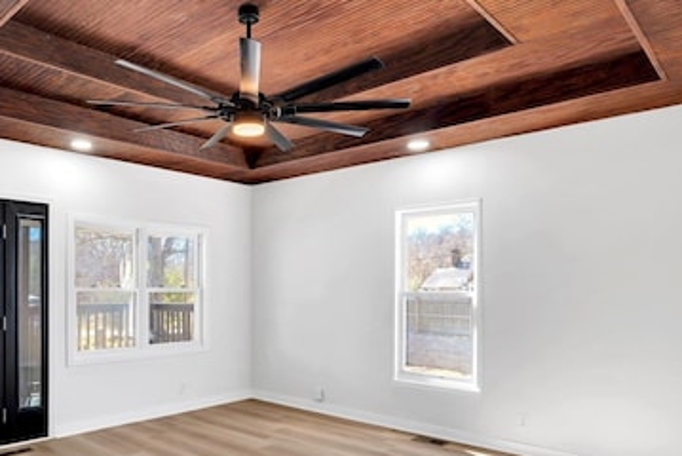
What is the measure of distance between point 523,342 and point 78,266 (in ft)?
13.6

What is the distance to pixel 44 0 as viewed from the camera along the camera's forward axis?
299 centimetres

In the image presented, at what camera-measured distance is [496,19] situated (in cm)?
340

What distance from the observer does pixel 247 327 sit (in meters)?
6.81

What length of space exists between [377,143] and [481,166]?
37.4 inches

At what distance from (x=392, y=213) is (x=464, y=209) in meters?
0.72

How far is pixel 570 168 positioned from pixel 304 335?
315 centimetres

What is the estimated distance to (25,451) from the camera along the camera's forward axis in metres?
4.13

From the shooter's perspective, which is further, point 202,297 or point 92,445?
point 202,297

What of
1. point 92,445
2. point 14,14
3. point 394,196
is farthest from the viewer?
point 394,196

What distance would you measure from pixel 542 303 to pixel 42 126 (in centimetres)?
434

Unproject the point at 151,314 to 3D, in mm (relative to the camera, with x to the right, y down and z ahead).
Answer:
(-2080, 945, 5716)

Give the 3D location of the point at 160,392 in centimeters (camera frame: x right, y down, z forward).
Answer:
(-196, 179, 562)

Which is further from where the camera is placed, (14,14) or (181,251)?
(181,251)

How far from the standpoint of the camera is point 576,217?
4809 mm

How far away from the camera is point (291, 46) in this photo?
3.77 m

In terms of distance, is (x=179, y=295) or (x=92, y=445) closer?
(x=92, y=445)

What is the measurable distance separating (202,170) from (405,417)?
3386 mm

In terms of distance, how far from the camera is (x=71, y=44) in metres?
3.51

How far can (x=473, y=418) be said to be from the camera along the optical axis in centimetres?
509

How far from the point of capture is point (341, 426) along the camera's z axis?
5495mm

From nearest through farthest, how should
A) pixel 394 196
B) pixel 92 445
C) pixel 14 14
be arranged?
1. pixel 14 14
2. pixel 92 445
3. pixel 394 196

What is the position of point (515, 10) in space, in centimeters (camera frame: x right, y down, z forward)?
(90, -115, 332)
